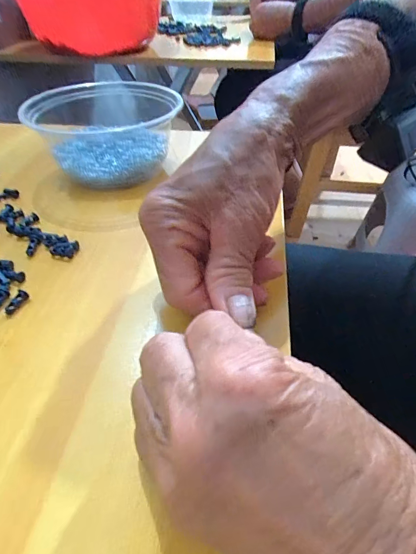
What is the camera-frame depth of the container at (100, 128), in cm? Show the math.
Opposite edges: (17, 113), (180, 111)
Actual size across the view ≈ 15.6 cm
Size in the image = √((180 − 17)² + (113 − 111)²) = 163 px
Focal length ≈ 340 px
Distance = focal length × actual size / size in the image = 340 × 15.6 / 163 = 32.5 cm
